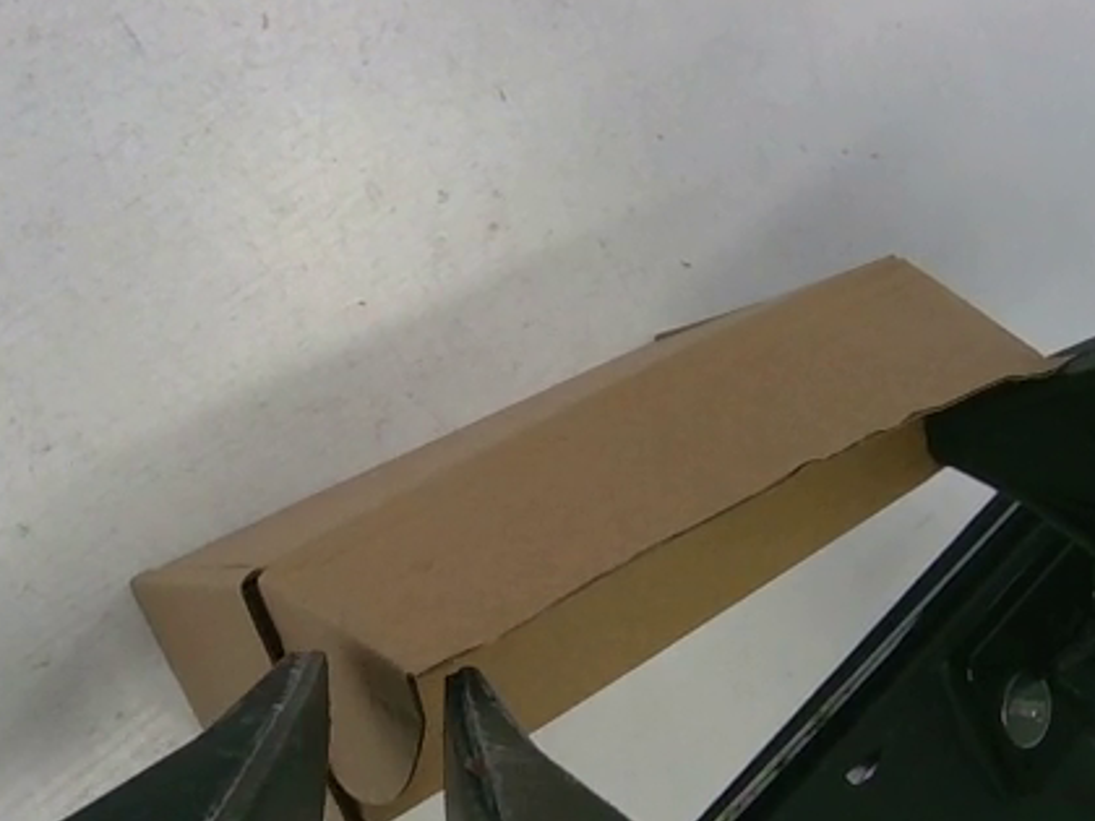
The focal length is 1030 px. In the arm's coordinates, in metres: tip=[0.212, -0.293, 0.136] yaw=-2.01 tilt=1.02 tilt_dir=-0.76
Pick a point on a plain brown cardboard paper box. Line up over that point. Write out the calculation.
Plain brown cardboard paper box: at (540, 548)
Spot straight below the gripper: (382, 684)
Error right in the image ≈ 0.028 m
Error up in the image ≈ 0.021 m
Image right, in the arm's axes = (cos(yaw), sin(yaw)) = (cos(-2.01), sin(-2.01)) = (-0.425, -0.905)
Image up, in the arm's axes = (-sin(yaw), cos(yaw)) = (0.905, -0.425)
Move = error right * image right + error up * image up = 0.028 * (-0.425, -0.905) + 0.021 * (0.905, -0.425) = (0.007, -0.034) m
Target = tip + move = (0.212, -0.293) + (0.007, -0.034) = (0.219, -0.327) m
Distance to move = sqrt(0.007^2 + (-0.034)^2) = 0.035 m
Lined up to begin with (within 0.02 m)? 0.035 >= 0.02, so no
